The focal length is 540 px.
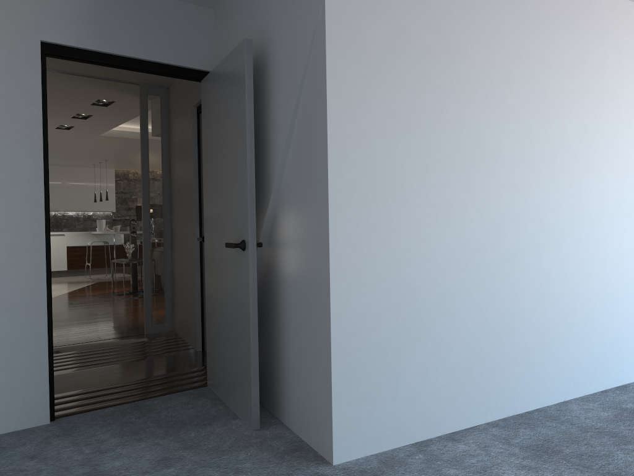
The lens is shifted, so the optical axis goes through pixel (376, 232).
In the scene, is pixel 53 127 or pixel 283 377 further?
pixel 53 127

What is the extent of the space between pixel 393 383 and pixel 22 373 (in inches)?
78.6

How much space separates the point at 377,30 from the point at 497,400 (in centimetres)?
199

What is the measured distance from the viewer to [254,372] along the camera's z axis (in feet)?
9.30

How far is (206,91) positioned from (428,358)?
2.19 metres

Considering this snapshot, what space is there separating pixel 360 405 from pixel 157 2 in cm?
270

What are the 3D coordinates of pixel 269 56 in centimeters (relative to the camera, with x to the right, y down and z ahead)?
(-57, -93, 289)

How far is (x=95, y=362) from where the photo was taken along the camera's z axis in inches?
171

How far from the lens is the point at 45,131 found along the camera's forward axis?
300 centimetres

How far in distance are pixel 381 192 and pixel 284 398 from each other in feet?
4.10

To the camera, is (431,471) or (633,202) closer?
(431,471)

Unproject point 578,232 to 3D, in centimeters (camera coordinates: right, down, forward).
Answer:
(122, 0, 330)

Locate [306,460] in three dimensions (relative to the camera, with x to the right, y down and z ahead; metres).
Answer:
(-0.32, 1.03, 2.47)

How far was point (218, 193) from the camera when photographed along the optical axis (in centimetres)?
330

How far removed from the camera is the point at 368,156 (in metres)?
2.50

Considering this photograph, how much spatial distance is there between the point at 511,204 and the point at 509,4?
1.09 metres

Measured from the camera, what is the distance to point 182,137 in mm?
5047

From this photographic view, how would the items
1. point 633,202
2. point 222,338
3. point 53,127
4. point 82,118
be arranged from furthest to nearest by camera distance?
point 53,127 → point 82,118 → point 633,202 → point 222,338

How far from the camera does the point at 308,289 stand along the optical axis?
2613mm

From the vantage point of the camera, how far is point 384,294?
8.38ft

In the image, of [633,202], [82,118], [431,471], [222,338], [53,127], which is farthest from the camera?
[53,127]

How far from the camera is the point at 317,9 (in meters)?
2.44
